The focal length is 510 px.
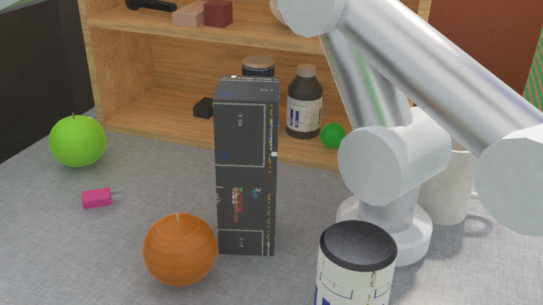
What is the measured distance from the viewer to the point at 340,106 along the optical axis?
0.945 m

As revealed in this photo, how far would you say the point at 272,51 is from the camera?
36.85 inches

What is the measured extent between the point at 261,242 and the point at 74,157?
334 millimetres

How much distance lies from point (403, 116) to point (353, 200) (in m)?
0.154

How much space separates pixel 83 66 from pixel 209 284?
70.3cm

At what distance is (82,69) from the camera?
109.6 cm

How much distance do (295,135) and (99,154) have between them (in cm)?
32.1

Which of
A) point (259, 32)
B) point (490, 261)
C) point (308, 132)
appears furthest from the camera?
point (308, 132)

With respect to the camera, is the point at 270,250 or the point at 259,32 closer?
the point at 270,250

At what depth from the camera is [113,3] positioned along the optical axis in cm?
86.7

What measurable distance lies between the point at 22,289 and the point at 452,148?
0.572 m

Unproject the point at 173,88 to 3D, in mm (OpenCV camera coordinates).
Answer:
(-203, -132, 1042)

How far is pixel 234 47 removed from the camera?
0.956 meters

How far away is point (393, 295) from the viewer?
0.573 m

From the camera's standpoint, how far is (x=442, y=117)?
0.493m

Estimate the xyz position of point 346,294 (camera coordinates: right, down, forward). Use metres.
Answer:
(0.070, 0.132, 0.470)

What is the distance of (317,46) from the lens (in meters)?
0.712

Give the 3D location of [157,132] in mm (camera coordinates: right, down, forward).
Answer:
(-197, -34, 876)

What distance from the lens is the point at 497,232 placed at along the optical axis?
0.675 metres

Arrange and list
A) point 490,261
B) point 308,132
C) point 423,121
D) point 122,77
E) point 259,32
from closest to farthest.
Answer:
point 423,121
point 490,261
point 259,32
point 308,132
point 122,77

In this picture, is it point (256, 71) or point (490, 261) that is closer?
point (490, 261)

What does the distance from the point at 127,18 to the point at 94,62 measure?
0.096m
